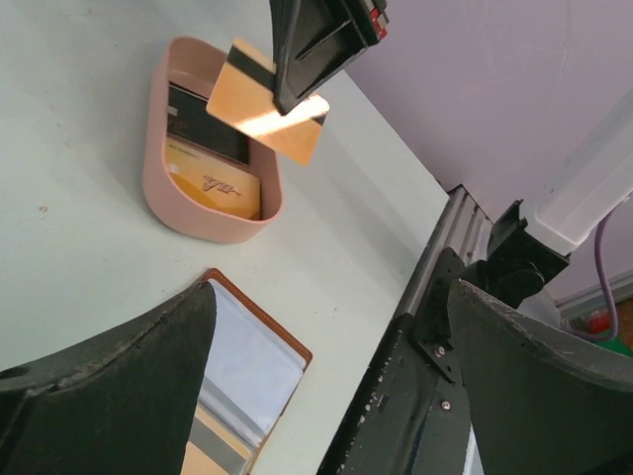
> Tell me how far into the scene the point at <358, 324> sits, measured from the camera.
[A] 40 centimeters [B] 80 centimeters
[A]
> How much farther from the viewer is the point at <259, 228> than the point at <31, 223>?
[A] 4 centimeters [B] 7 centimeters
[B]
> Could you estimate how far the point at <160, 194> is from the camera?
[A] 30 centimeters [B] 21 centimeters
[A]
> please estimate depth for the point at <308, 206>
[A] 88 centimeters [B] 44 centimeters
[B]
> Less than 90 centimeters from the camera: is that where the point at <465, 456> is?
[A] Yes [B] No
[A]
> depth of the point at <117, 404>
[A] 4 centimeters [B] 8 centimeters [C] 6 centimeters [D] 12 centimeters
[B]
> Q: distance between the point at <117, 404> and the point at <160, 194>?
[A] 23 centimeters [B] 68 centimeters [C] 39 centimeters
[A]
